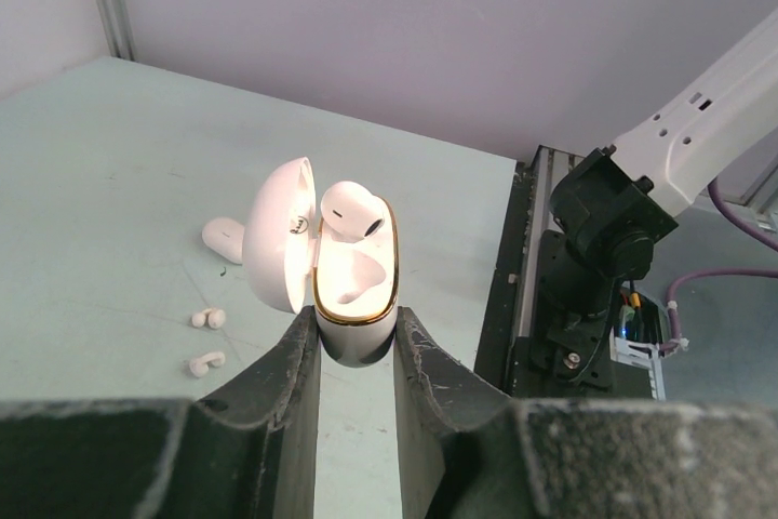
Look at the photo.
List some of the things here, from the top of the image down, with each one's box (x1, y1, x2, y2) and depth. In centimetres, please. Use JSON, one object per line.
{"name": "white earbud", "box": [321, 181, 385, 242], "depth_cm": 13.2}
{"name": "white earbud", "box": [191, 308, 226, 329], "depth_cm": 39.6}
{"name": "white earbud", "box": [188, 351, 226, 377], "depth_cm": 36.1}

